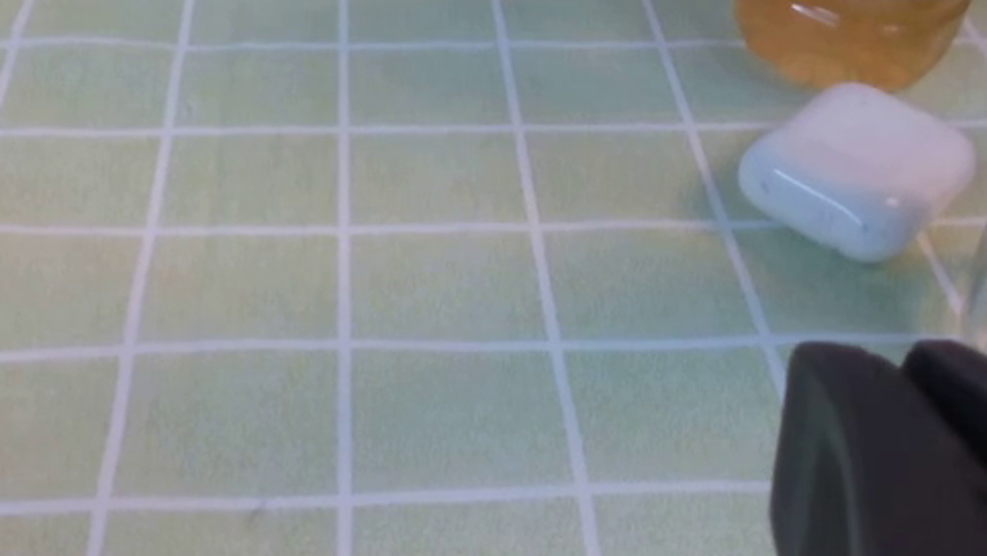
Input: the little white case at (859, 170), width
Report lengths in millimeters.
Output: The span of the little white case at (859, 170) from edge to edge is 41 millimeters.
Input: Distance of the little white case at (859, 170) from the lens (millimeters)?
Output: The little white case at (859, 170) lies at roughly 300 millimeters from the camera.
